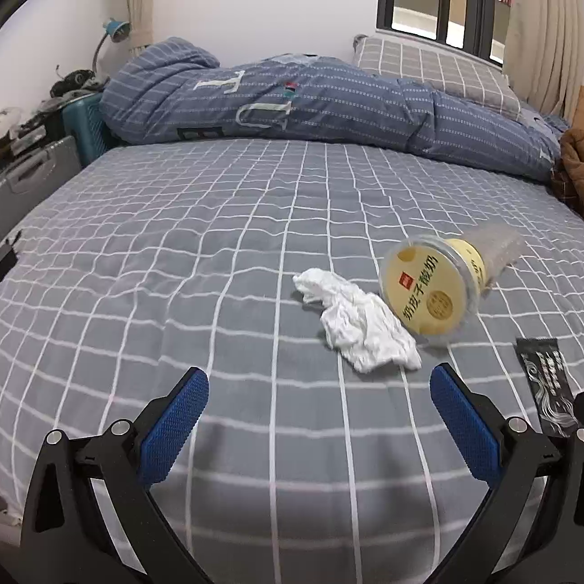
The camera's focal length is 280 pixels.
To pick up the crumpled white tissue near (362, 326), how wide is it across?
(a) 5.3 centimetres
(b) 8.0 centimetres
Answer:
(a) 5.3 centimetres
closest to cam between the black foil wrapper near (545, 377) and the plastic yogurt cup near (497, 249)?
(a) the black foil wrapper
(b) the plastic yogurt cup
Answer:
(a) the black foil wrapper
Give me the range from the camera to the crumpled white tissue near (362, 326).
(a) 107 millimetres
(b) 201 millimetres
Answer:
(b) 201 millimetres
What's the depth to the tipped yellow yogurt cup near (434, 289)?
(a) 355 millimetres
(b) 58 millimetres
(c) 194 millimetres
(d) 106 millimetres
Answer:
(c) 194 millimetres
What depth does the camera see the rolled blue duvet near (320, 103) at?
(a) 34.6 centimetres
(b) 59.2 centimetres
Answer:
(b) 59.2 centimetres
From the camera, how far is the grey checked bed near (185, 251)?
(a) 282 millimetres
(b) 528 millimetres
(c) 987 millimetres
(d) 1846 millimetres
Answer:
(a) 282 millimetres
